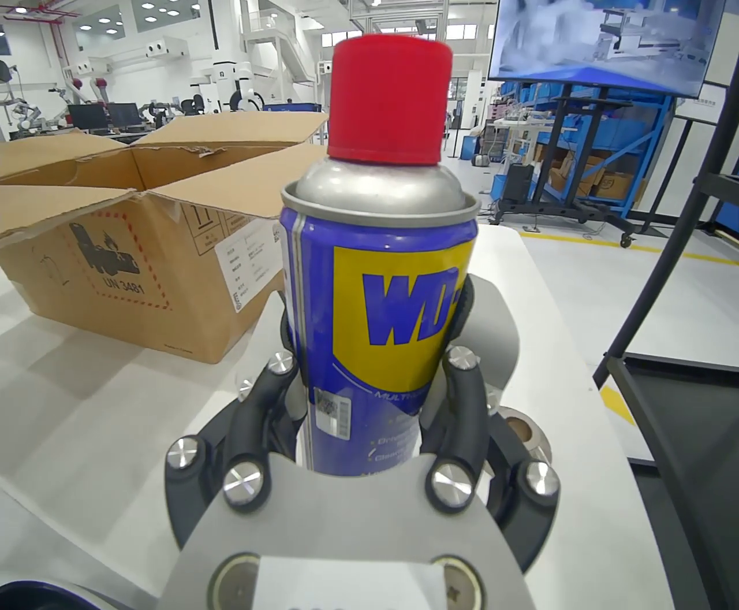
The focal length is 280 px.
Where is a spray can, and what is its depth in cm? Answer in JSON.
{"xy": [375, 242], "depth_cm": 6.7}
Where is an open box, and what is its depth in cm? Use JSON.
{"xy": [116, 255], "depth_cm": 21.0}
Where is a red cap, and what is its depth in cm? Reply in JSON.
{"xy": [387, 97], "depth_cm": 6.5}
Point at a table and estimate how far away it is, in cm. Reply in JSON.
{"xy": [87, 415], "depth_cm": 22.0}
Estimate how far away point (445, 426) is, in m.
0.073
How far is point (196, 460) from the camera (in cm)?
6.9
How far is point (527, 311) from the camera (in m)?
0.323
